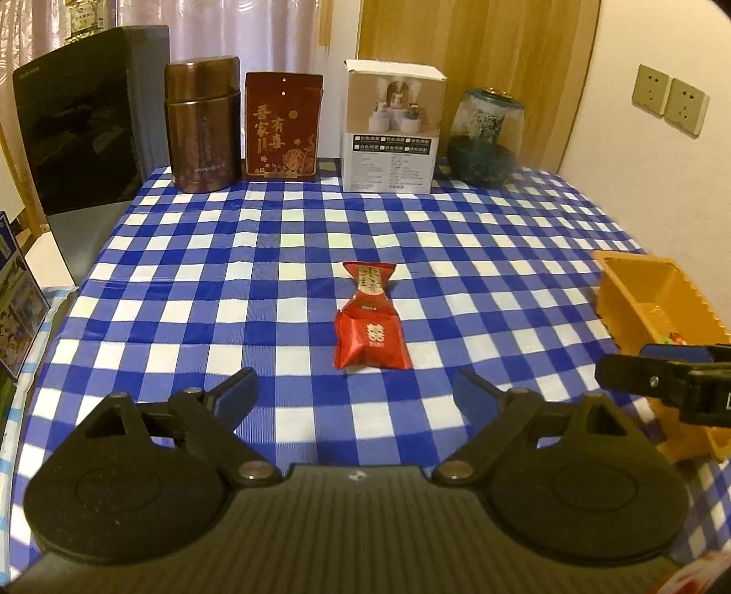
Prompt: What's the depth of the brown canister at (203, 130) in this frame? Roughly is fine.
Response: about 396 mm

Prompt: What's the depth of the red box at (283, 128) in this frame? Roughly is fine.
Response: about 434 mm

Prompt: What's the depth of the gold label at (371, 283) in this frame? Roughly is fine.
Response: about 299 mm

